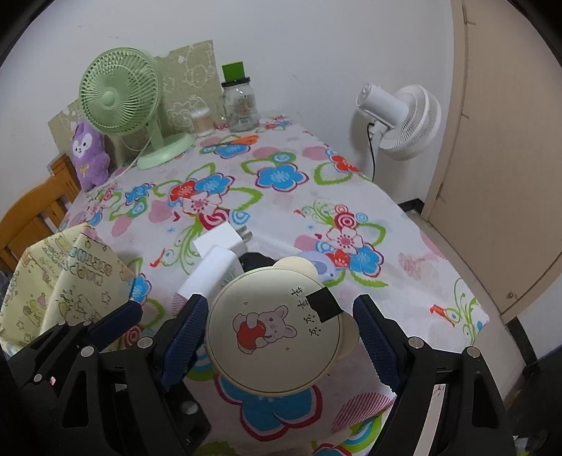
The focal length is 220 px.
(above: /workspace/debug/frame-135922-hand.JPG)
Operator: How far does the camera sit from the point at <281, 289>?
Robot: 11.8 cm
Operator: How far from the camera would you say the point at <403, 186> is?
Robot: 105.5 cm
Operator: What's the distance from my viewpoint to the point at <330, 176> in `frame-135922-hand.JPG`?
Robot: 32.4 cm
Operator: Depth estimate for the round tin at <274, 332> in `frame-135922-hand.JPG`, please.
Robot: 10.3 cm
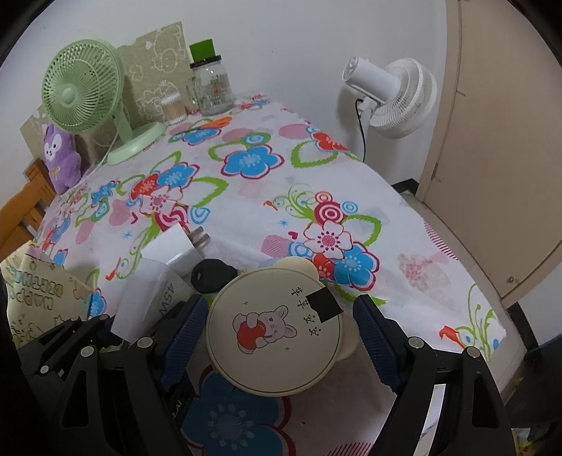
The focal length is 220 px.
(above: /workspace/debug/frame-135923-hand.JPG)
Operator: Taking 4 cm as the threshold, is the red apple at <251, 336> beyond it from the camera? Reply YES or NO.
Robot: YES
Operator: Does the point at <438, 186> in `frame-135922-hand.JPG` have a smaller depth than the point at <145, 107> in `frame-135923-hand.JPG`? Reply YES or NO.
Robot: NO
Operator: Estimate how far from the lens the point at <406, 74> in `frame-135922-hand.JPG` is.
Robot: 62.3 cm
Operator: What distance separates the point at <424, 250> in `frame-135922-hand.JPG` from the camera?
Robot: 20.8 cm
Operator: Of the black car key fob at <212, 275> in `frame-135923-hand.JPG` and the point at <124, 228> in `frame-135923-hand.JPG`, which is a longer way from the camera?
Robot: the point at <124, 228> in `frame-135923-hand.JPG`
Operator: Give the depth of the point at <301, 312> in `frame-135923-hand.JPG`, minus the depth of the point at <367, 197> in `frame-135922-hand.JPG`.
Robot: -17.3 cm
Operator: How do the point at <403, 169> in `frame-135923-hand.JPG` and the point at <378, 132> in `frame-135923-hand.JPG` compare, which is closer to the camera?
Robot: the point at <378, 132> in `frame-135923-hand.JPG`
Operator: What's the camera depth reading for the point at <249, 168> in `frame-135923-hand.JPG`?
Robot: 26.4 cm
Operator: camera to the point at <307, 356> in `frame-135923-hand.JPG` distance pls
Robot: 9.3 cm
